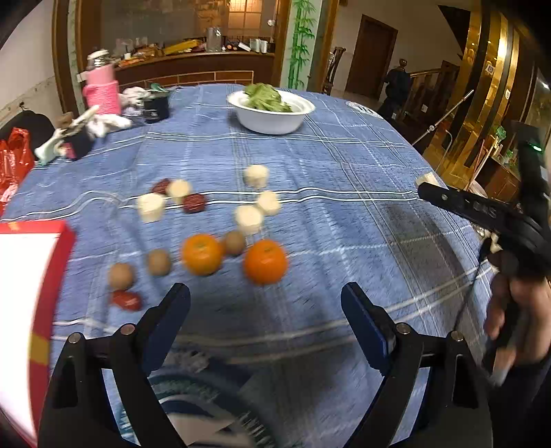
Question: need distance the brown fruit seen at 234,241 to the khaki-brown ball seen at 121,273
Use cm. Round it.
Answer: The straight-line distance between the brown fruit seen at 234,241 and the khaki-brown ball seen at 121,273 is 10 cm.

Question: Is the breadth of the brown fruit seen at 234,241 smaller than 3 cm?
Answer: Yes

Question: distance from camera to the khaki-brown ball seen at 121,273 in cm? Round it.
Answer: The khaki-brown ball seen at 121,273 lies at roughly 14 cm from the camera.

